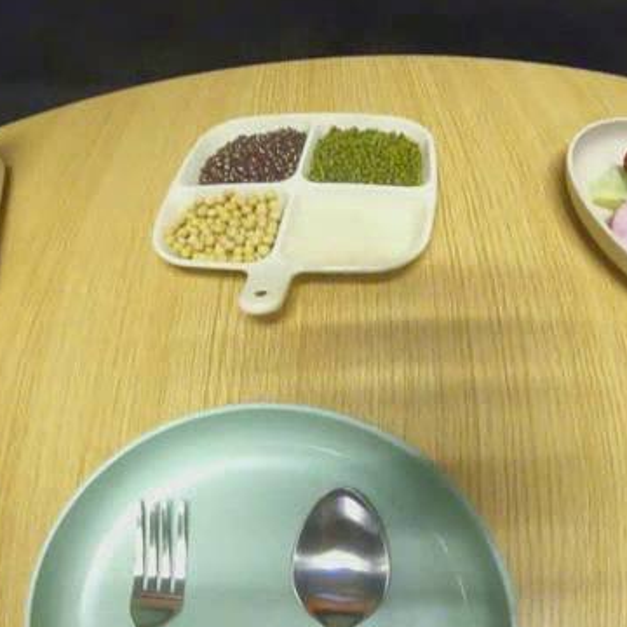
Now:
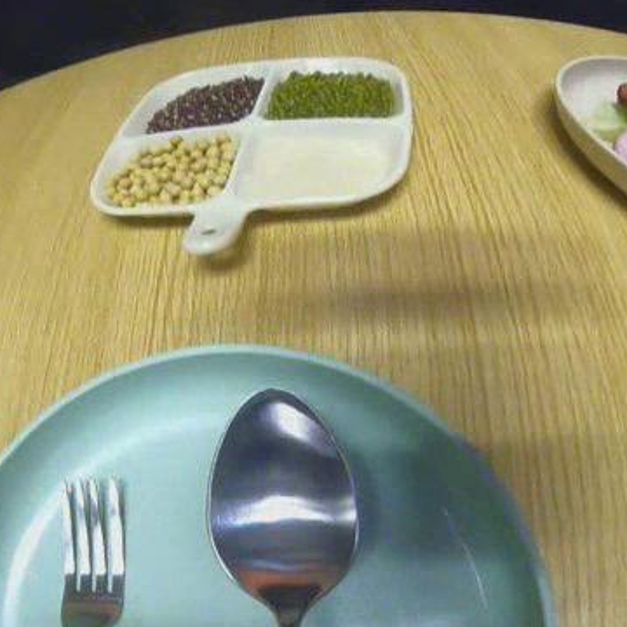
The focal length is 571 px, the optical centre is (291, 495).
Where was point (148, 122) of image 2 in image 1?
[202, 170]
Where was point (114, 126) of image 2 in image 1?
[169, 169]
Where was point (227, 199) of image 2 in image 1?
[275, 260]
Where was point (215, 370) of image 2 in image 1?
[268, 420]
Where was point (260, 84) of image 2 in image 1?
[302, 139]
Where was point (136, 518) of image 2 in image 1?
[197, 534]
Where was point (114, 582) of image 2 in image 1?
[176, 584]
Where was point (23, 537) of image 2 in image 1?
[100, 546]
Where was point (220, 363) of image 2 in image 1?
[272, 416]
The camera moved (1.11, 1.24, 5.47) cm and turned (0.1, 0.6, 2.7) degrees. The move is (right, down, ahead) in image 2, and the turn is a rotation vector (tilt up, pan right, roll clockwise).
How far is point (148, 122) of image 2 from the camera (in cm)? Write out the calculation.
Same point in image 1: (202, 170)
Lens distortion: too large to triangulate
Depth by eye: about 26.6 cm
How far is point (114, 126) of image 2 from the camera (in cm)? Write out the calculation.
Same point in image 1: (169, 169)
Lens distortion: too large to triangulate
Depth by eye: about 28.6 cm
